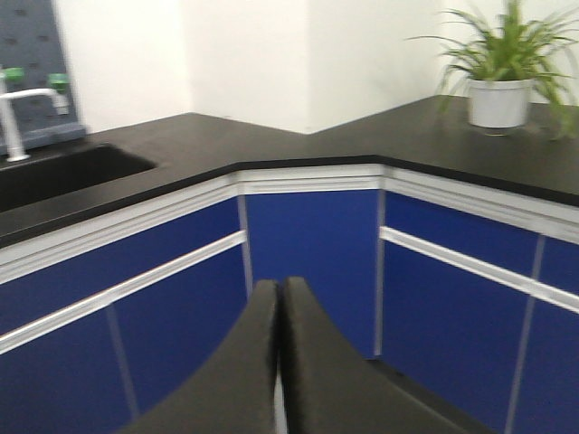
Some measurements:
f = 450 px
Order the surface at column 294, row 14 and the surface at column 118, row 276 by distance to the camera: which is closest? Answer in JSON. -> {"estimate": "surface at column 118, row 276"}
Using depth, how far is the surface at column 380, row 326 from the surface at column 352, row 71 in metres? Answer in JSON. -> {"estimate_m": 0.8}
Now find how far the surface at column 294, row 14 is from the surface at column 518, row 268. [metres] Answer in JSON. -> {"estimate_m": 0.9}
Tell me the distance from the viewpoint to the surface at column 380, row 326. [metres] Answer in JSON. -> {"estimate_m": 1.3}
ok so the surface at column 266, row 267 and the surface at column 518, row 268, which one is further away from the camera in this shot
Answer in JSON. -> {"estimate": "surface at column 266, row 267"}
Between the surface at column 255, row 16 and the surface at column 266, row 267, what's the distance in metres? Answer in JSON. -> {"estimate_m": 0.8}
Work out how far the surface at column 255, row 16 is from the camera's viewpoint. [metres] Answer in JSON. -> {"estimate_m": 1.4}
